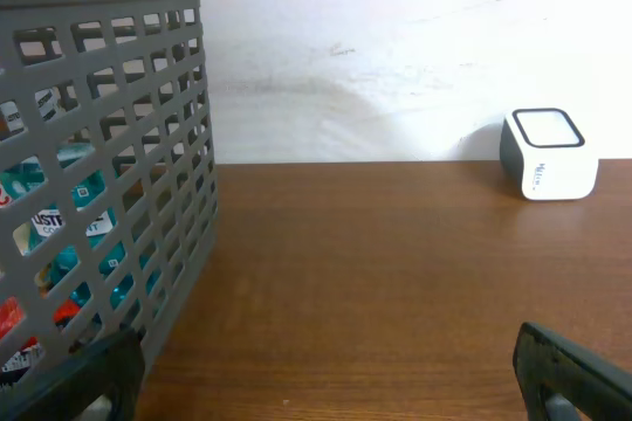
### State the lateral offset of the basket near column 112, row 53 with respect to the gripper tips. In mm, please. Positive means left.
110

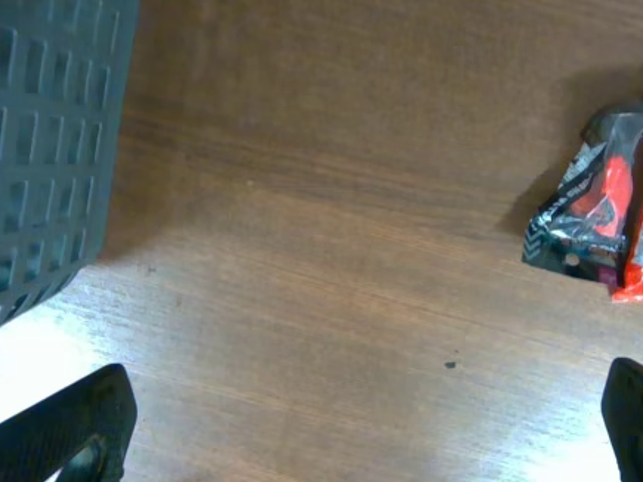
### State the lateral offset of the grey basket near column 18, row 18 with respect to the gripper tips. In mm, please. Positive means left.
167

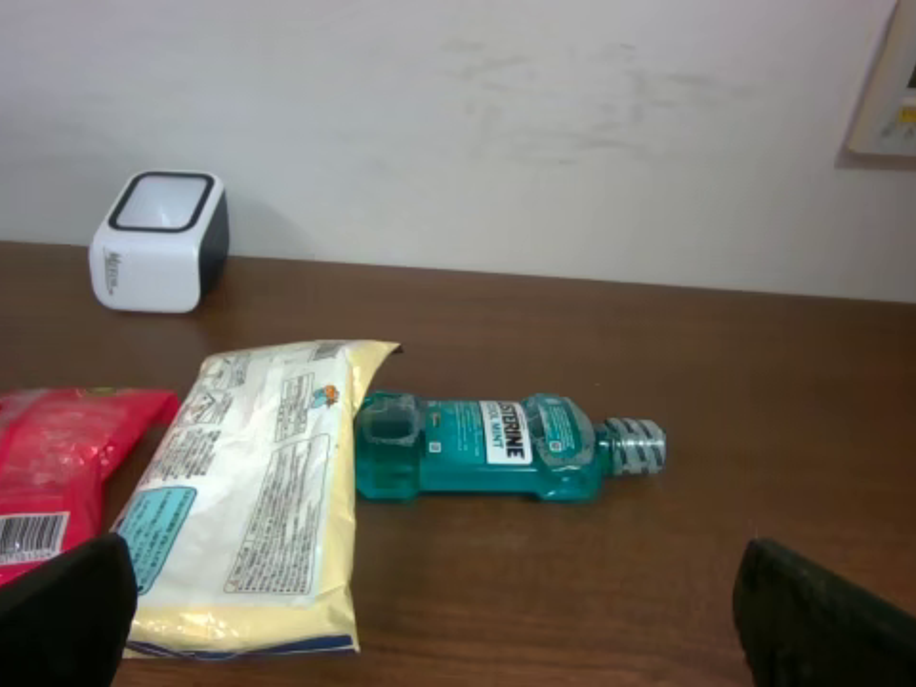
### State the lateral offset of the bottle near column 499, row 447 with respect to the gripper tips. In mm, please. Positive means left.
-35

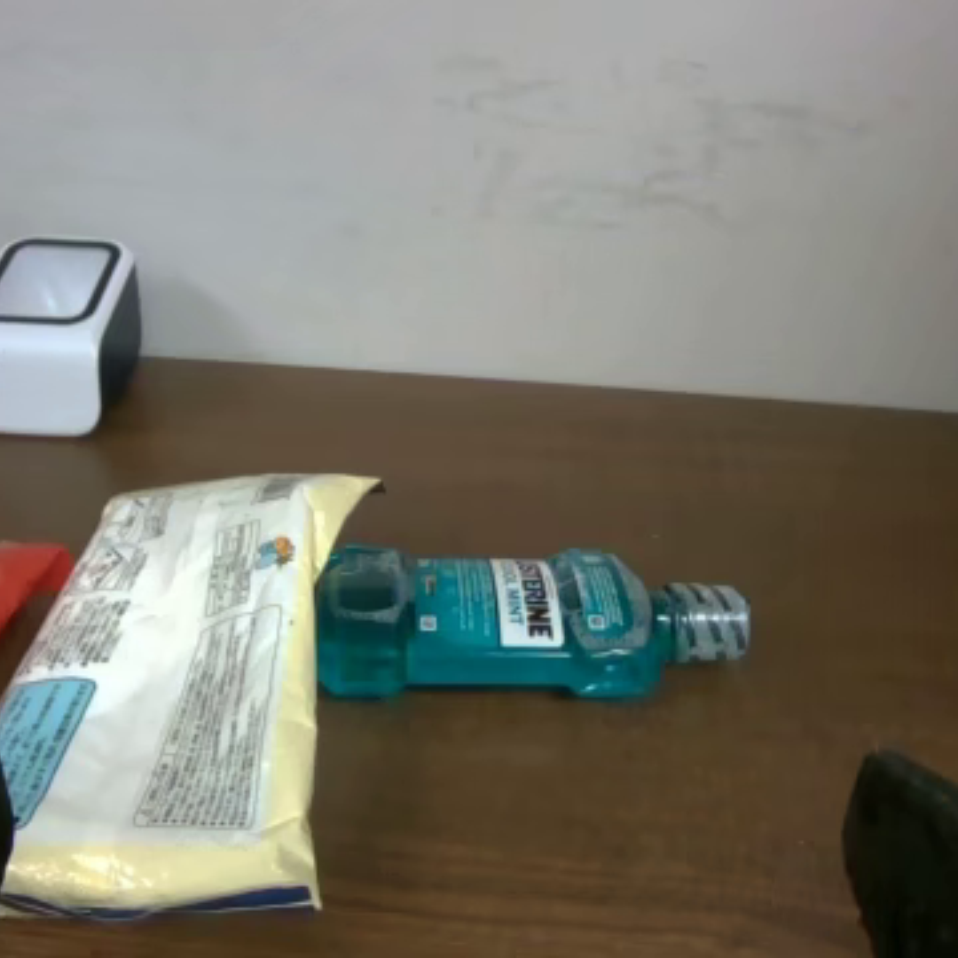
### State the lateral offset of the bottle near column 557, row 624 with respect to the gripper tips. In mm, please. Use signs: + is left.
-50

